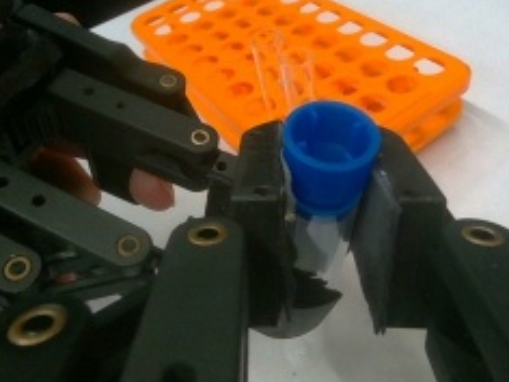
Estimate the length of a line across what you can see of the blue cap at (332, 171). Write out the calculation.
Physical span ≈ 2.3 cm
Opposite edges: (332, 102), (332, 214)
Apparent span = 214 - 102 = 112 px
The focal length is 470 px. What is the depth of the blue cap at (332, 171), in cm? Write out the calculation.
Distance = focal length · physical span / apparent span = 470 · 2.3 / 112 = 9.7 cm
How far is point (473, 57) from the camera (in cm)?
34.2
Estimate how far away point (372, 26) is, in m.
0.31
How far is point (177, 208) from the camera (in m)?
0.29
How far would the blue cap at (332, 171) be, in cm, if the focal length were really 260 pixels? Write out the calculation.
Distance = focal length · physical span / apparent span = 260 · 2.3 / 112 = 5.3 cm
